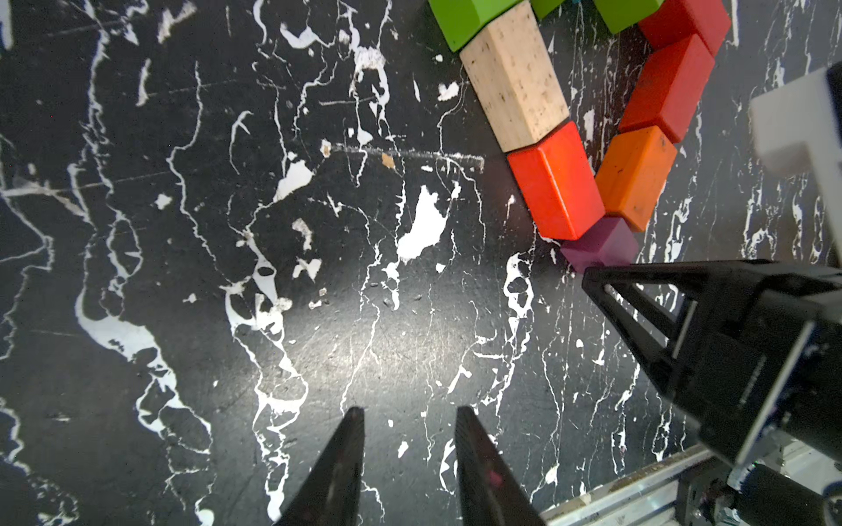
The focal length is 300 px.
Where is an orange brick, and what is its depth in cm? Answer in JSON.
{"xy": [641, 154], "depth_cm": 19.0}
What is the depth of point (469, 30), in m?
0.148
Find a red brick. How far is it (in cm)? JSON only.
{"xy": [676, 70], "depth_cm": 19.3}
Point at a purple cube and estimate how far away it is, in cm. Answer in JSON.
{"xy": [606, 247], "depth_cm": 18.4}
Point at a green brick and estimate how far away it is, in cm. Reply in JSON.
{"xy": [618, 19], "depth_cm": 19.6}
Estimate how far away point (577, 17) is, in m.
0.194
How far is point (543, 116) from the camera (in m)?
0.158
